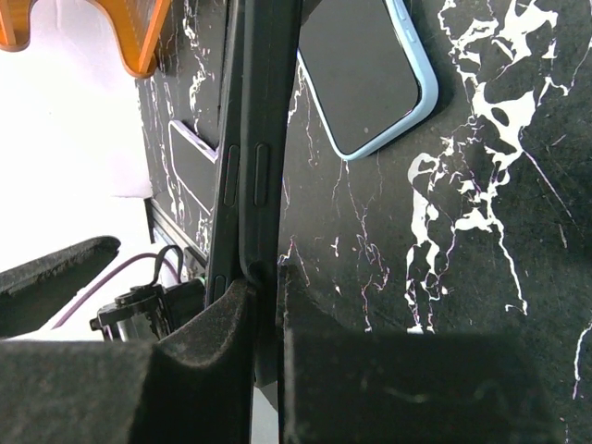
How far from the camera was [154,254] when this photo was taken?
770 mm

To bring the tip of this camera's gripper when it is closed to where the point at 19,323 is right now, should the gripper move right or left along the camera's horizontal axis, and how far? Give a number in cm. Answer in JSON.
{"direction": "left", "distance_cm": 10.1}

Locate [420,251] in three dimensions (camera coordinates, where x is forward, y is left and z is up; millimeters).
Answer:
(224, -69, -16)

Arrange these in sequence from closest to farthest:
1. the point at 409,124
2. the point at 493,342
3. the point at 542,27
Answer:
the point at 493,342 < the point at 542,27 < the point at 409,124

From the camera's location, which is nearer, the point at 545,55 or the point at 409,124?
the point at 545,55

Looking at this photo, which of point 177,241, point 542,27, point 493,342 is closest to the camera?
point 493,342

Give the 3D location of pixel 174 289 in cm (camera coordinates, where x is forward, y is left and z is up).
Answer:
(51.0, 15.6, -8.7)

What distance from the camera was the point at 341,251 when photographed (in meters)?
0.286

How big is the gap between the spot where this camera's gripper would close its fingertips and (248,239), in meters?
0.038

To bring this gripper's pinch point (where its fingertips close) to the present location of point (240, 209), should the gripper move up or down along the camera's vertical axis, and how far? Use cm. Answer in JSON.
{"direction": "up", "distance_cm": 2.3}

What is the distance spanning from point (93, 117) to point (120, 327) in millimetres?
372

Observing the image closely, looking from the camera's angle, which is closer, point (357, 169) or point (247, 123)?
point (247, 123)

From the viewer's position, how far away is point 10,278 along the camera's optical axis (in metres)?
0.138

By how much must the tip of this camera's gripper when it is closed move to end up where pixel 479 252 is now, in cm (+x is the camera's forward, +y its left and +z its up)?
(4.5, -9.8, 0.4)

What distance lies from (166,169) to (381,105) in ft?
1.528

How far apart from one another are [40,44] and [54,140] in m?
0.138

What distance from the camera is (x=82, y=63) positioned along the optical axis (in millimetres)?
611

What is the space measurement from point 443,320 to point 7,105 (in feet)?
2.144

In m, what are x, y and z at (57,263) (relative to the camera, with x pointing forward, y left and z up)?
(0.142, 0.086, -0.015)

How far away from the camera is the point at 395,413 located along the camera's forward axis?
0.098ft

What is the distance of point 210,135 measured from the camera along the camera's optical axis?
434mm

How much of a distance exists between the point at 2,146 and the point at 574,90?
0.700 metres

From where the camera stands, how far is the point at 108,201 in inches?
27.61

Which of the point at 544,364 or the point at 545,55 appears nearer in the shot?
the point at 545,55

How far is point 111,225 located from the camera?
0.718 metres

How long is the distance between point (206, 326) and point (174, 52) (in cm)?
45.0

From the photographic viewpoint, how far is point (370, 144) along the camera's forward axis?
220 millimetres
